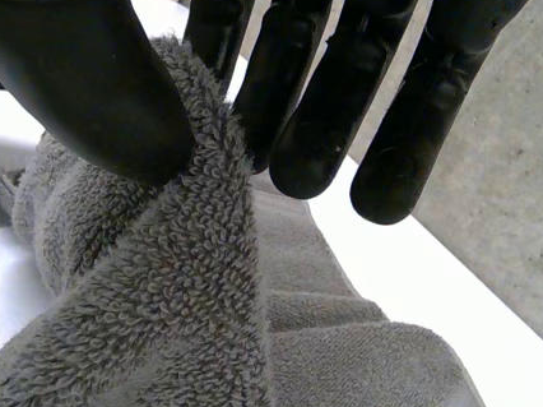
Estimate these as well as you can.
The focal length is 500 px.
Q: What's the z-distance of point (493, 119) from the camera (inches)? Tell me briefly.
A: 25.8 in.
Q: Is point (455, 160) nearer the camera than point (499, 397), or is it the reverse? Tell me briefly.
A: Should be point (499, 397).
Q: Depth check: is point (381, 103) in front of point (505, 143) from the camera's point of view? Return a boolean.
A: false
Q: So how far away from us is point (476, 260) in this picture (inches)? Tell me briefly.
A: Looks like 26.7 in.
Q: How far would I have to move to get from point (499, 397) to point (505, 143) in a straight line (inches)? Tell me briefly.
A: Looks like 12.3 in.
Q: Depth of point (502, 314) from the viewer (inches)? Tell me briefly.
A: Around 24.9 in.
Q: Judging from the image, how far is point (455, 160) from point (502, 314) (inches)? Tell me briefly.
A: Close to 8.1 in.
